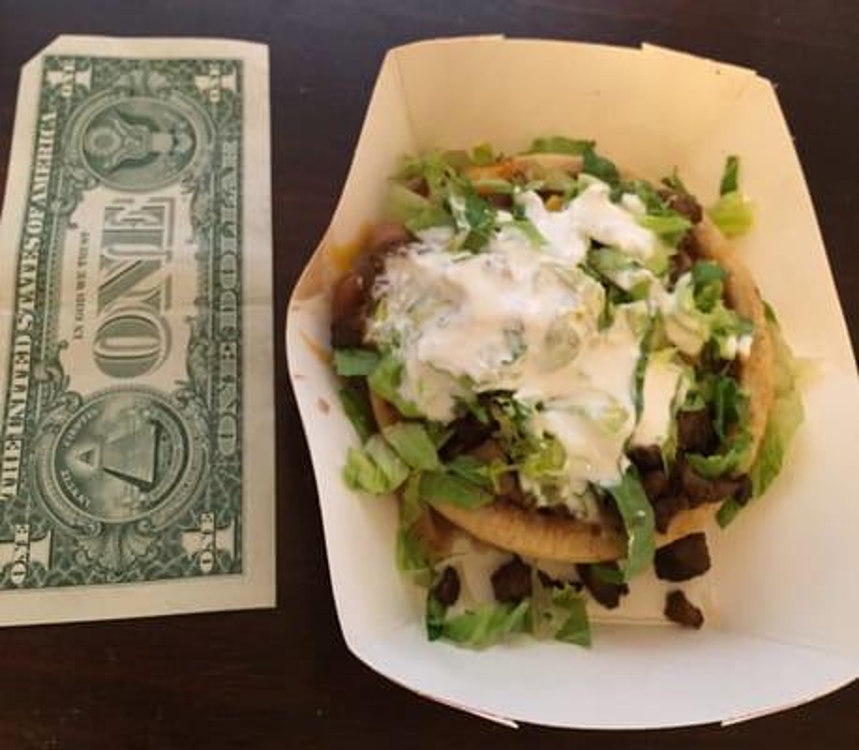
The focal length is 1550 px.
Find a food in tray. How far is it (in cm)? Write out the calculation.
Location: (557, 381)
Endpoints: (542, 141), (572, 640)
Span in the image = sqrt((572 - 542)**2 + (640 - 141)**2) = 500 px
Actual span ~ 13.0 cm
Depth = focal length * actual span / span in the image = 1550 * 13.0 / 500 = 40.3 cm
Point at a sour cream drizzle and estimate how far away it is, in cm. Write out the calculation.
Location: (527, 330)
Endpoints: (396, 255), (666, 409)
Span in the image = sqrt((666 - 396)**2 + (409 - 255)**2) = 311 px
Actual span ~ 7.9 cm
Depth = focal length * actual span / span in the image = 1550 * 7.9 / 311 = 39.4 cm
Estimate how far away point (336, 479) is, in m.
0.384
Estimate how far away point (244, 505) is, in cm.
40.9
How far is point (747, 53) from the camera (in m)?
0.492
